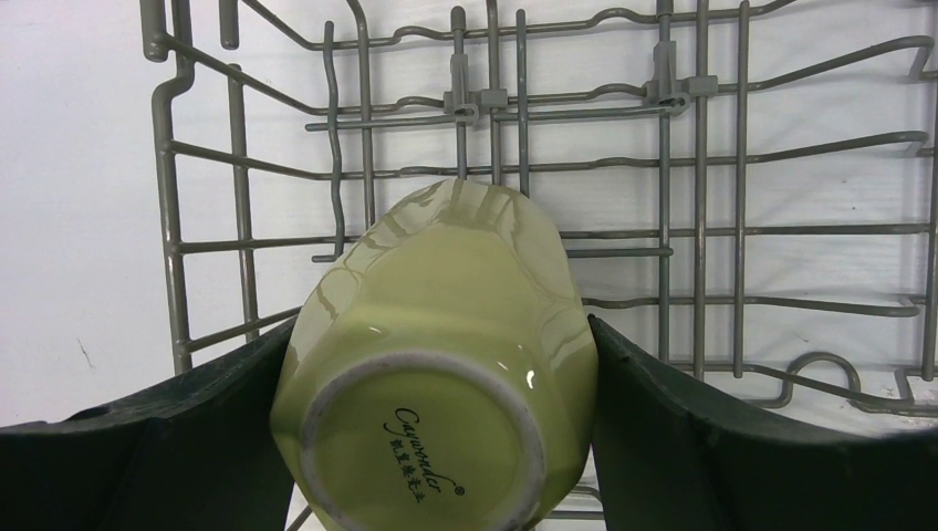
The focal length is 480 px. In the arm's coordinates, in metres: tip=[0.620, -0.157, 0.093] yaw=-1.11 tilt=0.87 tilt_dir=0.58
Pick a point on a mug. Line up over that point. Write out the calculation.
Mug: at (431, 414)
Going straight down, the gripper lands at: (449, 325)
Gap right in the image ~ 0.009 m (measured in the arm's xy plane; from this camera angle, the point appears left of the landing spot)
Gap up in the image ~ -0.006 m
Image right, in the arm's axes = (cos(yaw), sin(yaw)) = (cos(-1.11), sin(-1.11)) = (0.445, -0.896)
Image up, in the arm's axes = (-sin(yaw), cos(yaw)) = (0.896, 0.445)
Move = gap right * image right + gap up * image up = 0.009 * (0.445, -0.896) + (-0.006) * (0.896, 0.445) = (-0.001, -0.011) m
Target = tip + move = (0.620, -0.157) + (-0.001, -0.011) = (0.619, -0.168) m
Length of the move = sqrt((-0.001)**2 + (-0.011)**2) = 0.011 m
Lined up to begin with (within 0.02 m)? 0.011 < 0.02, so yes
